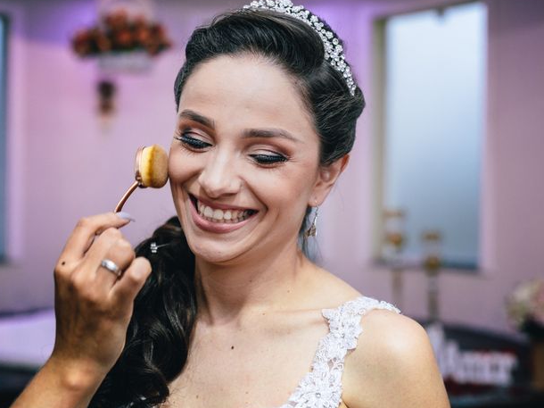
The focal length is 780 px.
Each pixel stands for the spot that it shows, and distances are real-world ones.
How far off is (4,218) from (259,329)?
4.65 meters

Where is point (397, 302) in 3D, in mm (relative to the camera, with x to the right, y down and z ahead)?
(843, 660, 5217)

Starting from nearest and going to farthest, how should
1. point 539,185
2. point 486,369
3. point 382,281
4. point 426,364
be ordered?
point 426,364, point 486,369, point 539,185, point 382,281

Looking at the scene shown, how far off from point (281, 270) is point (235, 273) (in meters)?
0.09

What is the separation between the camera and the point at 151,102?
5947 millimetres

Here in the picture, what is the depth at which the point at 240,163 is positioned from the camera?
1368 mm

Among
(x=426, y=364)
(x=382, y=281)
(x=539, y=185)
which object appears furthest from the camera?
(x=382, y=281)

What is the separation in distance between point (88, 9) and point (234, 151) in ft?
16.0

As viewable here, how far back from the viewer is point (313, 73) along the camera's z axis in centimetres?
144

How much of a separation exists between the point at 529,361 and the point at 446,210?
6.27 feet

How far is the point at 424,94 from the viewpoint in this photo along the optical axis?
536 cm

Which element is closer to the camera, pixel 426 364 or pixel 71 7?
pixel 426 364

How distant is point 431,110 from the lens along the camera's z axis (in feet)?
17.5

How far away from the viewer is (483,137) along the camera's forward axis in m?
4.83

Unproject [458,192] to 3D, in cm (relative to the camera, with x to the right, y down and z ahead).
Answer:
(126, -8, 521)

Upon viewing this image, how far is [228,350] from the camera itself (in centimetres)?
151

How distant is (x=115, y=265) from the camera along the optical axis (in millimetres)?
1132

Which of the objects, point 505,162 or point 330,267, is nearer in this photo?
point 505,162

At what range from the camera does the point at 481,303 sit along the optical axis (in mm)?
4806

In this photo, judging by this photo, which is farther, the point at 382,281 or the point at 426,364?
the point at 382,281

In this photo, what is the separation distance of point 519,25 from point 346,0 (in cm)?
131

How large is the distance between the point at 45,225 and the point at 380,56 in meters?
2.75

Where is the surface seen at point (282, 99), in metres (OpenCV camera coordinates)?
(0.02, -0.19, 1.38)
